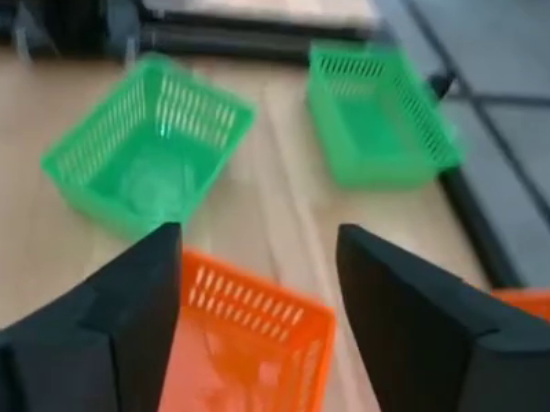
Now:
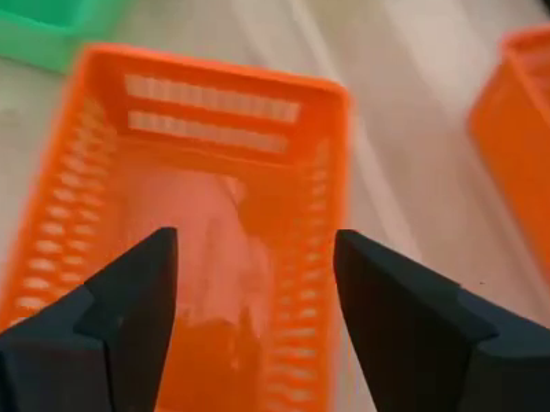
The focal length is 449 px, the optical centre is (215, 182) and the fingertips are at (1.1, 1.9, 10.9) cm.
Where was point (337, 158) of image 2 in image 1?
[323, 355]
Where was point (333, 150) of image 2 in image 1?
[321, 349]
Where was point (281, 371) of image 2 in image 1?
out of view
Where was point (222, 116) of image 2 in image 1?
[247, 307]
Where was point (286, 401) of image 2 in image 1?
out of view
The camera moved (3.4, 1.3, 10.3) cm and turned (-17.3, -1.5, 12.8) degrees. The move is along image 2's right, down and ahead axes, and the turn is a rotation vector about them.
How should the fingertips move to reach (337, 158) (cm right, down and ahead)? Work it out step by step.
Same point in image 1: (323, 355)
Lens distortion: small, but the parallax is too slight for a reliable depth
Depth by eye ≈ 16.7 cm
Right of the camera = (x − centre x) × depth / focal length = (337 − 215) × 16.7 / 449 = 4.5 cm
Down from the camera = (y − centre y) × depth / focal length = (158 − 182) × 16.7 / 449 = -0.9 cm
From the fingertips = (right, down, depth) − fingertips = (4.5, -0.9, 16.7) − (1.1, 1.9, 10.9) = (3.4, -2.8, 5.8) cm
Between the fingers? no
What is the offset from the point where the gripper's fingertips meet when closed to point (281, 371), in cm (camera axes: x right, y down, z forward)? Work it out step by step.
Same point in image 1: out of view, so can't triangulate
Depth by eye ≈ 17.3 cm
Right of the camera = (x − centre x) × depth / focal length = (281 − 215) × 17.3 / 449 = 2.5 cm
Down from the camera = (y − centre y) × depth / focal length = (371 − 182) × 17.3 / 449 = 7.3 cm
From the fingertips = (right, down, depth) − fingertips = (2.5, 7.3, 17.3) − (1.1, 1.9, 10.9) = (1.4, 5.4, 6.4) cm
Between the fingers? no
